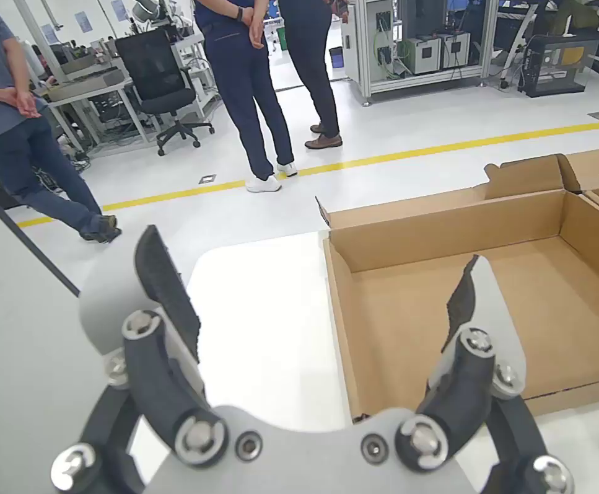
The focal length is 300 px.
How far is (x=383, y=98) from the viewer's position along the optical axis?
2894 millimetres

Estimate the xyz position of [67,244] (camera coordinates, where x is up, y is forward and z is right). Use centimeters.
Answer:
(1.6, 202.8, -159.2)

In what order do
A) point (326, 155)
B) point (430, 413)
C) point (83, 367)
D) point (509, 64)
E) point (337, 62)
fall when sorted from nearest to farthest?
point (430, 413) → point (83, 367) → point (326, 155) → point (509, 64) → point (337, 62)

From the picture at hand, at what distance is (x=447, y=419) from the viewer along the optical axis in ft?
0.212

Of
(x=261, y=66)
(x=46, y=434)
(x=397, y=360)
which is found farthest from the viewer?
(x=261, y=66)

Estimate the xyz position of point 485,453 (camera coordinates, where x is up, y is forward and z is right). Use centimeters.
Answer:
(-16.7, 22.5, 15.0)

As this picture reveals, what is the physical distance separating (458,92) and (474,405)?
3358 mm

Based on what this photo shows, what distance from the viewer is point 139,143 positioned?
3.340m

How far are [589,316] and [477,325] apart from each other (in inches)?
12.78

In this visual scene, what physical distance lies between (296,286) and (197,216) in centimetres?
171.4

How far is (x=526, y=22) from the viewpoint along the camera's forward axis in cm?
229.7

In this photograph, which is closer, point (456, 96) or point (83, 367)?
point (83, 367)

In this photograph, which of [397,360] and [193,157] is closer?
[397,360]

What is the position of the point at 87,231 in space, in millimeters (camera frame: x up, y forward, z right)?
(94, 1799, -1291)

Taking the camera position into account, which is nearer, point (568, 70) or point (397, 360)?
point (397, 360)

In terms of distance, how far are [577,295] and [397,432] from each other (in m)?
0.379

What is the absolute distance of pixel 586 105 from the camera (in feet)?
6.899

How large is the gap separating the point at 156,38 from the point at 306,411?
344.9cm

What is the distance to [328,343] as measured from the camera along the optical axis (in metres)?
0.347

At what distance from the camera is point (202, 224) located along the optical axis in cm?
188.8

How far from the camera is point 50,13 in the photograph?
11.182 ft

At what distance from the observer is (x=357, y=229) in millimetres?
386

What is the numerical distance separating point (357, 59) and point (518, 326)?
3070mm
